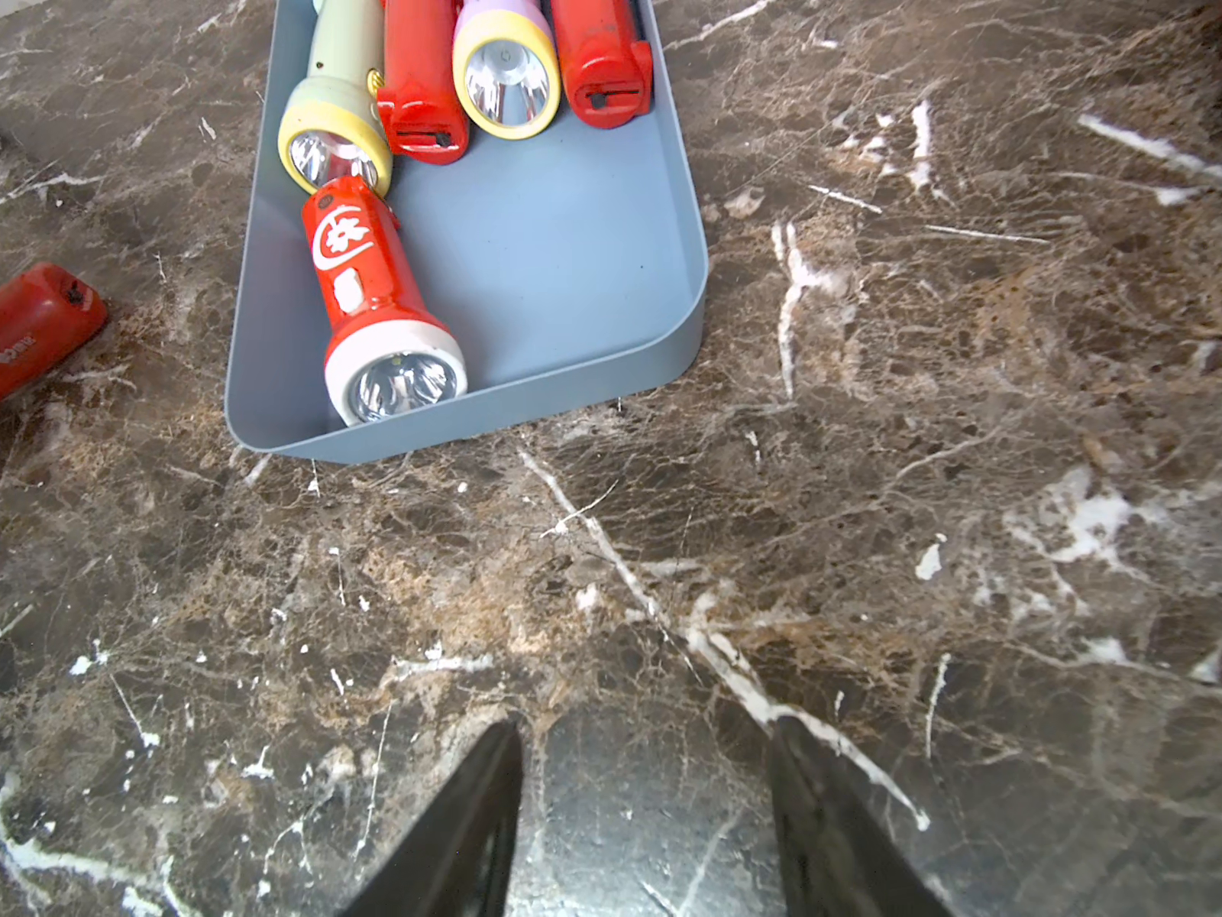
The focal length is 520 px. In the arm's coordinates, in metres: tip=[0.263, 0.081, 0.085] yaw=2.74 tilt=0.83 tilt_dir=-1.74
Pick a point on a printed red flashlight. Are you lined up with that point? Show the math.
Printed red flashlight: pixel (380, 302)
Going straight down, the gripper lands at: (702, 707)
Gap right in the image ≈ -0.111 m
Gap up in the image ≈ 0.130 m
Image right, in the arm's axes = (cos(yaw), sin(yaw)) = (cos(2.74), sin(2.74)) = (-0.920, 0.391)
Image up, in the arm's axes = (-sin(yaw), cos(yaw)) = (-0.391, -0.920)
Move = gap right × image right + gap up × image up = -0.111 × (-0.920, 0.391) + 0.130 × (-0.391, -0.920) = (0.051, -0.163) m
New position = tip + move = (0.263, 0.081) + (0.051, -0.163) = (0.314, -0.082) m
Length of the move = √(0.051² + (-0.163)²) = 0.171 m
Lined up (within 0.02 m)? 0.171 ≥ 0.02, so no
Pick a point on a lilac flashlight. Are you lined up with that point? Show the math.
Lilac flashlight: pixel (504, 72)
Going straight down, the gripper lands at: (702, 707)
Gap right in the image ≈ -0.073 m
Gap up in the image ≈ 0.235 m
Image right, in the arm's axes = (cos(yaw), sin(yaw)) = (cos(2.74), sin(2.74)) = (-0.920, 0.391)
Image up, in the arm's axes = (-sin(yaw), cos(yaw)) = (-0.391, -0.920)
Move = gap right × image right + gap up × image up = -0.073 × (-0.920, 0.391) + 0.235 × (-0.391, -0.920) = (-0.025, -0.245) m
New position = tip + move = (0.263, 0.081) + (-0.025, -0.245) = (0.238, -0.164) m
Length of the move = √((-0.025)² + (-0.245)²) = 0.246 m
Lined up (within 0.02 m)? 0.246 ≥ 0.02, so no
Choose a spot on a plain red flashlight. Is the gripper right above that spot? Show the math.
Plain red flashlight: pixel (421, 72)
Going straight down, the gripper lands at: (702, 707)
Gap right in the image ≈ -0.112 m
Gap up in the image ≈ 0.241 m
Image right, in the arm's axes = (cos(yaw), sin(yaw)) = (cos(2.74), sin(2.74)) = (-0.920, 0.391)
Image up, in the arm's axes = (-sin(yaw), cos(yaw)) = (-0.391, -0.920)
Move = gap right × image right + gap up × image up = -0.112 × (-0.920, 0.391) + 0.241 × (-0.391, -0.920) = (0.009, -0.266) m
New position = tip + move = (0.263, 0.081) + (0.009, -0.266) = (0.272, -0.185) m
Length of the move = √(0.009² + (-0.266)²) = 0.266 m
Lined up (within 0.02 m)? 0.266 ≥ 0.02, so no
